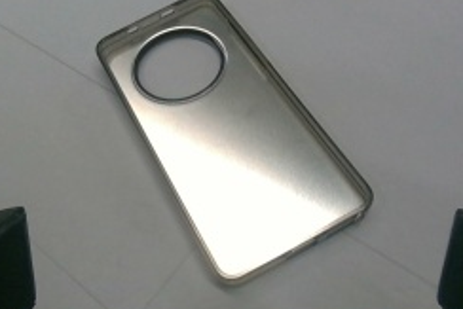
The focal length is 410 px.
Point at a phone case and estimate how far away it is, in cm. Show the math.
Position in the image: (241, 163)
Edge pixels: (159, 167), (295, 94)
Size in the image = sqrt((295 - 159)^2 + (167 - 94)^2) = 154 px
Physical size ≈ 8.2 cm
Depth = focal length * physical size / size in the image = 410 * 8.2 / 154 = 21.8 cm
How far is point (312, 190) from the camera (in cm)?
19.7
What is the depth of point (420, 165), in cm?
19.4
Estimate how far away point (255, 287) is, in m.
0.18
